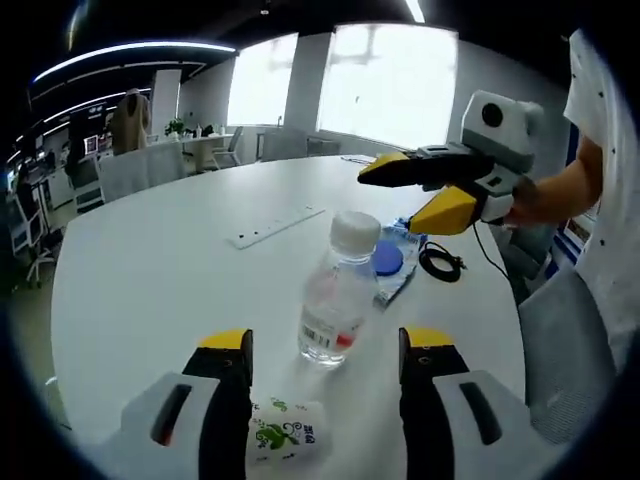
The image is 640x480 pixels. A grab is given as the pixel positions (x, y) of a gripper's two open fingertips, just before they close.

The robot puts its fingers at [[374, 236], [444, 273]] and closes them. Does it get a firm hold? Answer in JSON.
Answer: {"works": false, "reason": "misses"}

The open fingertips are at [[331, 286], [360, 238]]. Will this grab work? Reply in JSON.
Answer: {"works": true}

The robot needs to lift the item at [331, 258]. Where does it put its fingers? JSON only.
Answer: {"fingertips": [[303, 237], [401, 276]]}

